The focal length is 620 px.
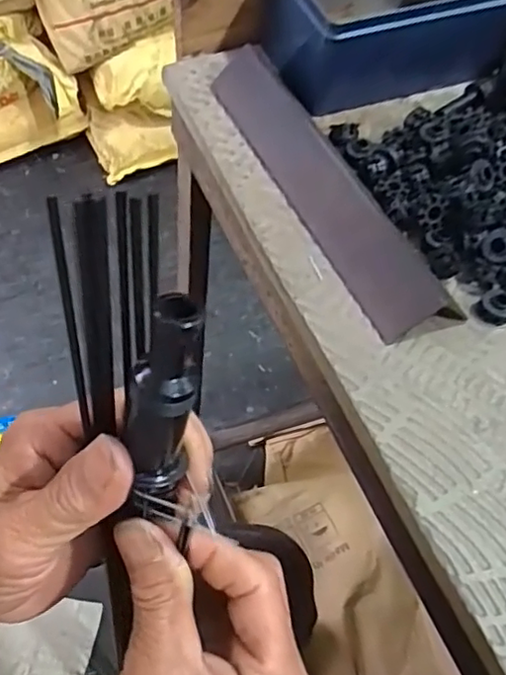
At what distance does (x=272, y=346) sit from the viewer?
1373 millimetres

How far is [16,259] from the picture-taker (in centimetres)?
142.3

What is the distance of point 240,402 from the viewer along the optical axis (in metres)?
1.234

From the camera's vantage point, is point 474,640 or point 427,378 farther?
point 427,378

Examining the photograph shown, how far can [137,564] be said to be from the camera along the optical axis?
18.8cm

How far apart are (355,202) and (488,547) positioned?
7.72 inches

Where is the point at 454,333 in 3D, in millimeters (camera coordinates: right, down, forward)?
(108, 1, 364)

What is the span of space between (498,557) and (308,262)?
0.616ft

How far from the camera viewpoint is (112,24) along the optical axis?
1398mm

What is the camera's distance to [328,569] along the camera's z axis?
0.931 m

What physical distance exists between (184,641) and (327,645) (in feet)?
2.577

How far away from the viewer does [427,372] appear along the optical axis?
34.7 cm

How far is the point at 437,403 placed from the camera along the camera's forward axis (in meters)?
0.335

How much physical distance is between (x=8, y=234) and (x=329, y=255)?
4.212ft

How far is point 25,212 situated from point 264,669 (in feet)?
4.877

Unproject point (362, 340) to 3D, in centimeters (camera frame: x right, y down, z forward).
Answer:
(5.7, 0.4, 35.4)

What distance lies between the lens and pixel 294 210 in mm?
404

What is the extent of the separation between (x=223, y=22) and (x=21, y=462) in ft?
1.318

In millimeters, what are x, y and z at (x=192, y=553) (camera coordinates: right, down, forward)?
(-20, 73, 197)
